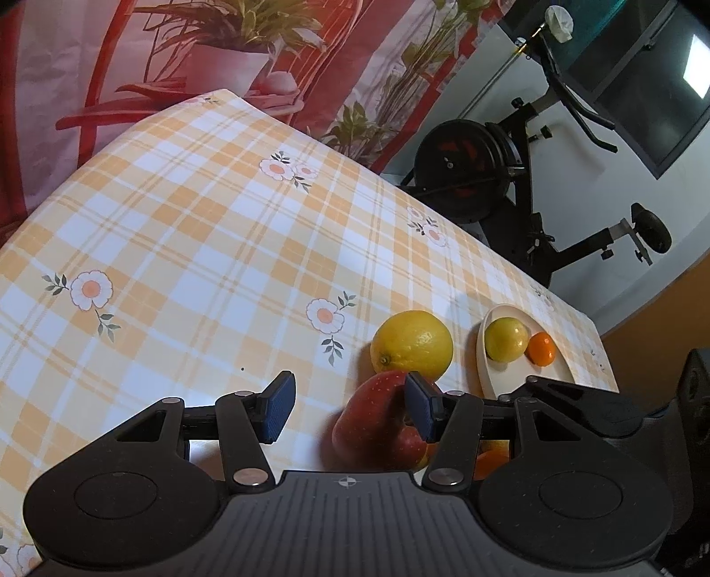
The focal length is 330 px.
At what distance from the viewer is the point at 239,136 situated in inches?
13.14

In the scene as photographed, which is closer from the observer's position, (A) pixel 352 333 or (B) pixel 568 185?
(A) pixel 352 333

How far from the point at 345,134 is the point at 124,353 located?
757mm

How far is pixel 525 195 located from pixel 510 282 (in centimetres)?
90.1

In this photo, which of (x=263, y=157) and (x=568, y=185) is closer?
(x=263, y=157)

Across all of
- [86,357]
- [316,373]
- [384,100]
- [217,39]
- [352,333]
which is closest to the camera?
[86,357]

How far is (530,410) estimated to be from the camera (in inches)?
3.34

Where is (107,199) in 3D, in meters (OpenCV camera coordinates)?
(-0.187, -0.079, 0.200)

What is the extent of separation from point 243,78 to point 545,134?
1.151m

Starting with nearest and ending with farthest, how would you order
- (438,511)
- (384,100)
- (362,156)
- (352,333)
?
(438,511) < (352,333) < (384,100) < (362,156)

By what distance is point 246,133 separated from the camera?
342 mm

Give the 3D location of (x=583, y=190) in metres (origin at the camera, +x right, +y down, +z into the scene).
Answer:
(1.058, -0.493, 1.152)

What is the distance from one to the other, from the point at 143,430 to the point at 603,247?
135.0cm

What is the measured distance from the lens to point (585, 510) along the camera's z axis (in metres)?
0.040

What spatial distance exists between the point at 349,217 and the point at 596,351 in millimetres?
573

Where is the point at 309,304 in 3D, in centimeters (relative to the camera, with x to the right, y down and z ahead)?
(-2.8, 0.3, 24.8)

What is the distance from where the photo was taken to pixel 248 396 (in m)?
0.106

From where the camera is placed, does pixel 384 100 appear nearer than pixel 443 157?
Yes

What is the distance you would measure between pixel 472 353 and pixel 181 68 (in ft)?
1.695

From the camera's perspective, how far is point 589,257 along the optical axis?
120.2 centimetres

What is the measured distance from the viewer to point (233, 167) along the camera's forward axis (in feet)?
0.964

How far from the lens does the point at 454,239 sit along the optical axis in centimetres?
44.5

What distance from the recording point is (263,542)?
42 millimetres
